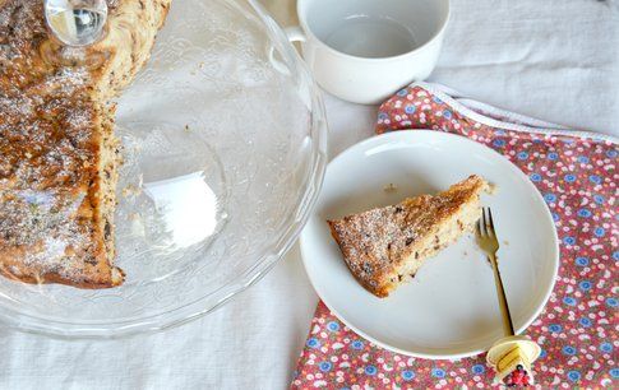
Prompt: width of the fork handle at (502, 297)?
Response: 0.005 m

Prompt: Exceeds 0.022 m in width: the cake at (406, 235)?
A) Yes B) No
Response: A) Yes

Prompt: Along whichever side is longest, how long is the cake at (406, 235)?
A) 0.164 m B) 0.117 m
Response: B) 0.117 m

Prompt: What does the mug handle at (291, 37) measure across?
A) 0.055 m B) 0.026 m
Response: B) 0.026 m

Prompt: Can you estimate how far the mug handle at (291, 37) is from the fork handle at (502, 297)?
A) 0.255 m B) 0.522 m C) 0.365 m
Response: A) 0.255 m

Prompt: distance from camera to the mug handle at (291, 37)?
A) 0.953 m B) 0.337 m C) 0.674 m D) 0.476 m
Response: A) 0.953 m

